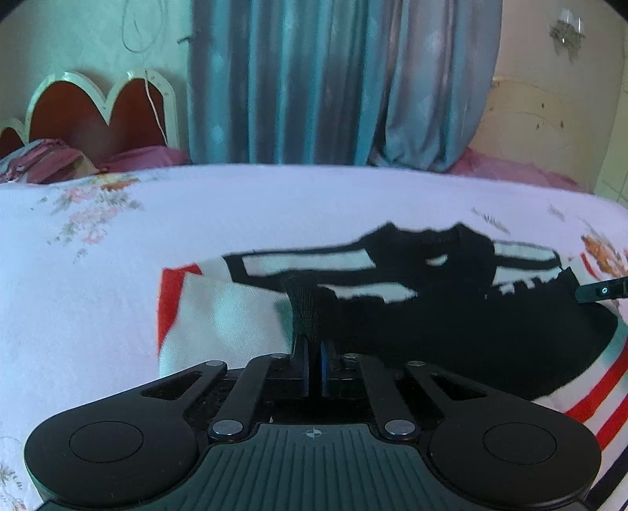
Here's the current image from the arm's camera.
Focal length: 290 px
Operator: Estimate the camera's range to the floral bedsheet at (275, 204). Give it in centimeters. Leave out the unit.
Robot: 32.3
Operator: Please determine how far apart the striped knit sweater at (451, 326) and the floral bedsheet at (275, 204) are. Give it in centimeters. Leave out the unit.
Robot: 22.4
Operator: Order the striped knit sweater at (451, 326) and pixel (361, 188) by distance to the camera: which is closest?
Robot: striped knit sweater at (451, 326)
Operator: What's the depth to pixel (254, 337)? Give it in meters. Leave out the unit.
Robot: 0.178
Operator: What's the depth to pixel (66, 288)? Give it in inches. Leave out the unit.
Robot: 7.8
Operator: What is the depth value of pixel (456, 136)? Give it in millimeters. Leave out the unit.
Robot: 1261
